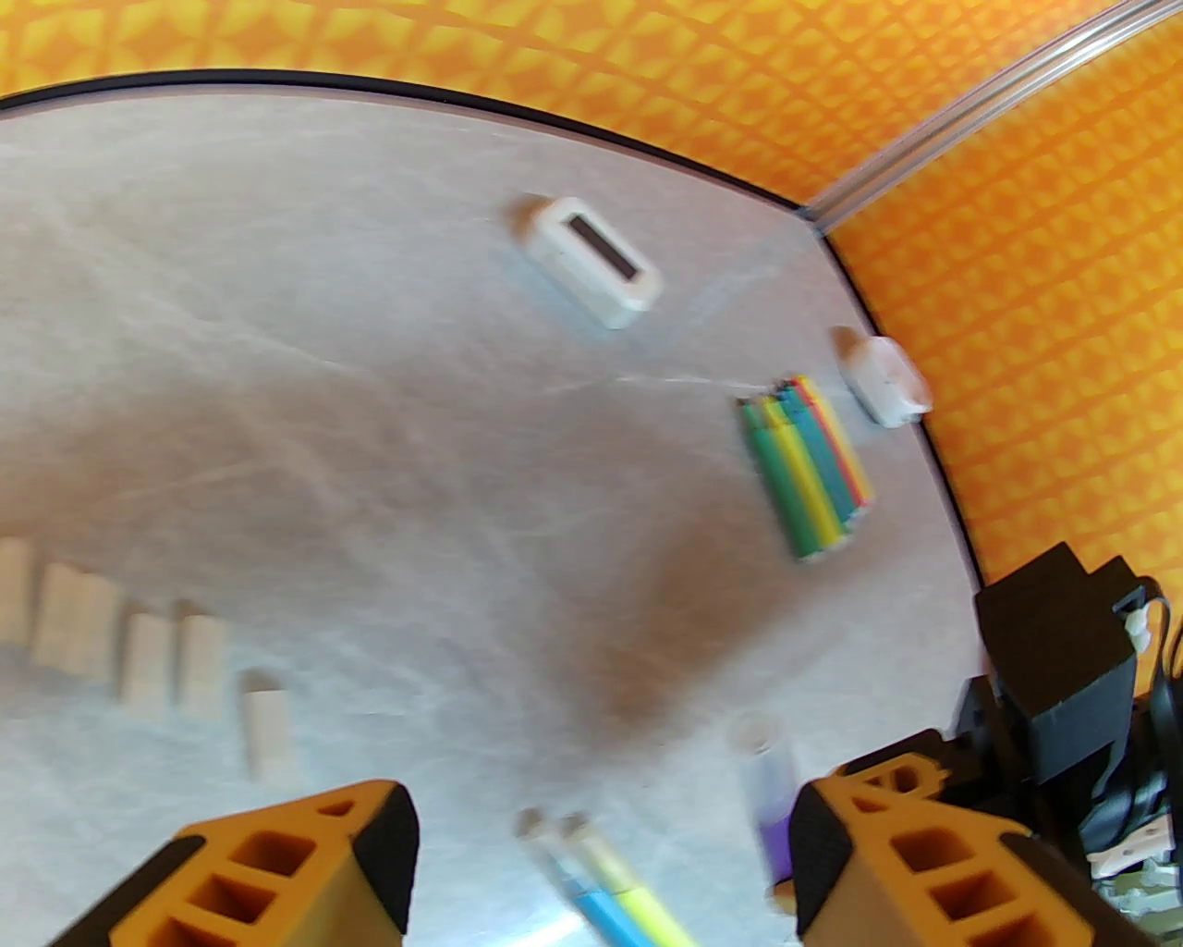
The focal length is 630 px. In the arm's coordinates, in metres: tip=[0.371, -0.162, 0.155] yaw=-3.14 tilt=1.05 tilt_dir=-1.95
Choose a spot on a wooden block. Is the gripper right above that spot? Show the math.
Wooden block: pixel (203, 636)
Spot straight below the gripper: (343, 773)
Gap right in the picture ≈ -0.058 m
Gap up in the picture ≈ 0.040 m
Picture right, in the arm's axes = (cos(yaw), sin(yaw)) = (cos(-3.14), sin(-3.14)) = (-1.000, -0.002)
Picture up, in the arm's axes = (-sin(yaw), cos(yaw)) = (0.002, -1.000)
Move = gap right * picture right + gap up * picture up = -0.058 * (-1.000, -0.002) + 0.040 * (0.002, -1.000) = (0.058, -0.040) m
Goal = tip + move = (0.371, -0.162) + (0.058, -0.040) = (0.429, -0.202) m
Distance to move = sqrt(0.058^2 + (-0.040)^2) = 0.070 m
Lined up (within 0.02 m)? 0.070 >= 0.02, so no
